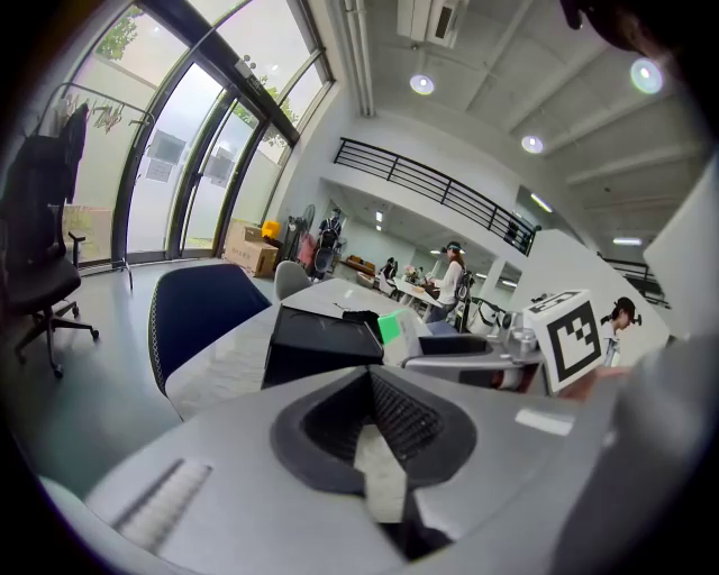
> Do you think the container near (x=320, y=341) or pixel (x=460, y=194) is closer to the camera?
container near (x=320, y=341)
> Estimate the real-world distance between pixel (x=343, y=285) and the container near (x=320, y=341). Report lengths in feet.
2.4
> For pixel (x=384, y=170) and pixel (x=411, y=239), whose distance to the camera is larger?
pixel (x=411, y=239)
> How much distance separates the camera from pixel (x=343, y=285) in feet?
3.5
